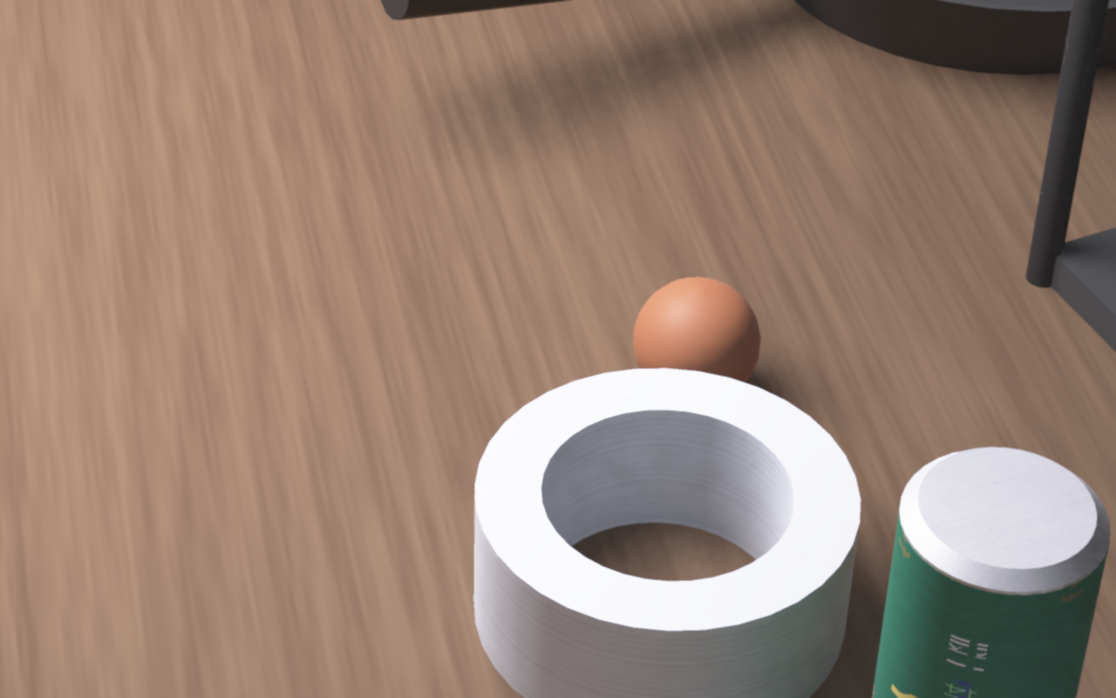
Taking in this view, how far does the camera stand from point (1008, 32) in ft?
3.423

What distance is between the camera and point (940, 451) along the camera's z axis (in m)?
0.898

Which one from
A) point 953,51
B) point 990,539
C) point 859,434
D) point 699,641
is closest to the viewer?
point 990,539

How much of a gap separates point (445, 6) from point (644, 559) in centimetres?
24.6

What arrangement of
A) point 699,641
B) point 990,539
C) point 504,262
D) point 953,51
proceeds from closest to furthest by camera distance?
point 990,539 → point 699,641 → point 504,262 → point 953,51

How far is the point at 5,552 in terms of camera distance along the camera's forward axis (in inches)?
33.44

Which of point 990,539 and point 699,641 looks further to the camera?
point 699,641

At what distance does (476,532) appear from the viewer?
0.806 m

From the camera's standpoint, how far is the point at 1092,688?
81.6cm

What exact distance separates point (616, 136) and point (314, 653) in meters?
0.293

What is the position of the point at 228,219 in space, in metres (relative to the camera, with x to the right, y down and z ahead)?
(-0.120, -0.047, 0.987)

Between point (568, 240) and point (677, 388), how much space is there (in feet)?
0.494

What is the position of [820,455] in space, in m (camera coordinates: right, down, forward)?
(0.080, 0.032, 0.823)

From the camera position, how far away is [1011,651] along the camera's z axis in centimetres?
67.5

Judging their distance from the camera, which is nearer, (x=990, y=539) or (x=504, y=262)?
(x=990, y=539)

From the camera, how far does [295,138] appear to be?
102.7 centimetres

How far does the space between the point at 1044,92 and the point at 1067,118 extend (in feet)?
0.478

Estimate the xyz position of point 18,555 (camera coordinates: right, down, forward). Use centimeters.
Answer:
(-17.0, 6.5, 84.9)

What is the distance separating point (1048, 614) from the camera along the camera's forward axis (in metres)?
0.669

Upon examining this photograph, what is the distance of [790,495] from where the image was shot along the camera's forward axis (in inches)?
32.13

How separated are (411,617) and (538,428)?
0.070m

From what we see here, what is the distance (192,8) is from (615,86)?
0.179 metres

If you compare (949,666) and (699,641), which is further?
(699,641)
